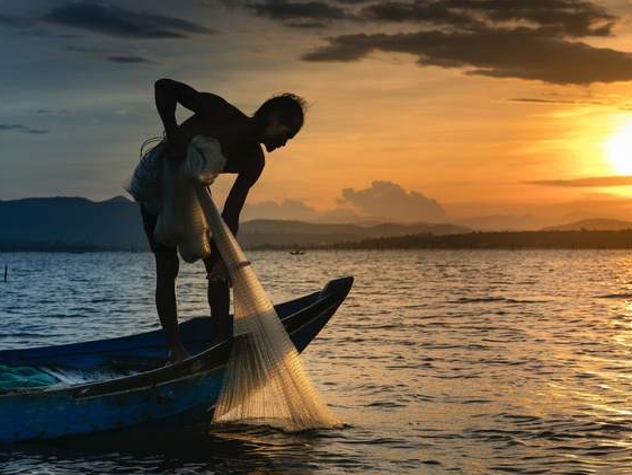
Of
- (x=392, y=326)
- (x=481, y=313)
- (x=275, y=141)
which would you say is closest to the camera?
(x=275, y=141)

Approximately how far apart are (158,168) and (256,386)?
96.0 inches

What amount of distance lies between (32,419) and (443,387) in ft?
24.6

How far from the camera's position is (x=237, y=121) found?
8938 mm

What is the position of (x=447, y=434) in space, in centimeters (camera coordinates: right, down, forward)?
(157, 234, 1067)

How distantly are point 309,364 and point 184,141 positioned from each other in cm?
938

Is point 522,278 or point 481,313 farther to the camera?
point 522,278

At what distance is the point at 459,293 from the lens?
165ft

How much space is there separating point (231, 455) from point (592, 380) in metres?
7.84

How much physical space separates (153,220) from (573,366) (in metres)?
10.4

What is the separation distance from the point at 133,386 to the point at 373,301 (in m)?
32.9

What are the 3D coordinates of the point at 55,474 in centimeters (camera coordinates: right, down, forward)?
(-249, 226, 864)

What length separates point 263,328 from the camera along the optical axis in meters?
8.92

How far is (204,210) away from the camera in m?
8.95

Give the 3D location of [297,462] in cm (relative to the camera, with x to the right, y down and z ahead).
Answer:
(-18, 228, 918)

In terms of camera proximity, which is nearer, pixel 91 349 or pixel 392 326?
pixel 91 349

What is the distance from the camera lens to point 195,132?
29.5 ft

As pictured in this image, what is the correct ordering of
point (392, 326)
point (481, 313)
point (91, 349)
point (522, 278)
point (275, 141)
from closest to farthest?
point (275, 141), point (91, 349), point (392, 326), point (481, 313), point (522, 278)

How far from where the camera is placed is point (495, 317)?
31.1 meters

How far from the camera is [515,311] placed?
112ft

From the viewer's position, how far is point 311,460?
922 centimetres

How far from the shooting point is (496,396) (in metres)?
13.5
